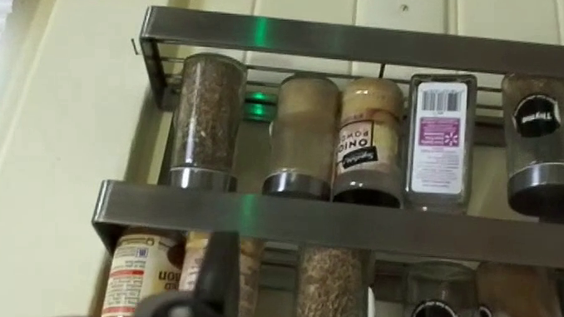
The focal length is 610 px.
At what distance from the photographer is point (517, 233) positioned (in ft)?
1.045

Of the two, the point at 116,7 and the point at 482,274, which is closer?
the point at 482,274

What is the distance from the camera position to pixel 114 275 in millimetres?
340

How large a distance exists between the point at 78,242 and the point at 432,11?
333 mm

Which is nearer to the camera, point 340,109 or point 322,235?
point 322,235

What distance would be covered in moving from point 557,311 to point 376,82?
18.0 centimetres

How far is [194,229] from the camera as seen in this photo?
0.314m

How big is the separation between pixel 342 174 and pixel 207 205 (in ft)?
0.335

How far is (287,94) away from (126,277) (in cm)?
16.5

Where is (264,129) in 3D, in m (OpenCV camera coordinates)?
(-0.013, -0.021, 0.448)

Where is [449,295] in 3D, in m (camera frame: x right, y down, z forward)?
(0.095, 0.078, 0.343)

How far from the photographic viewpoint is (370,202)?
37.5cm

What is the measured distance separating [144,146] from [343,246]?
0.180m

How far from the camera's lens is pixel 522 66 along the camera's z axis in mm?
382

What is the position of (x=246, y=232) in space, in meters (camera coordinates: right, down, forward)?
(-0.018, 0.038, 0.314)

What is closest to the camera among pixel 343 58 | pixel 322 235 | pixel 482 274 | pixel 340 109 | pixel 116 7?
pixel 322 235

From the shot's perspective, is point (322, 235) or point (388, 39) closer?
point (322, 235)

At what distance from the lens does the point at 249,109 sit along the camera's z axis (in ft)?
1.474

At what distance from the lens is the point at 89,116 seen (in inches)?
16.87

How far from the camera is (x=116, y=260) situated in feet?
1.134

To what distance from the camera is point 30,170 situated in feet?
1.328

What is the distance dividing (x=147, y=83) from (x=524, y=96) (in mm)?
255

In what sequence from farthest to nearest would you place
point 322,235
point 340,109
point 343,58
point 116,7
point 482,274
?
1. point 116,7
2. point 340,109
3. point 343,58
4. point 482,274
5. point 322,235
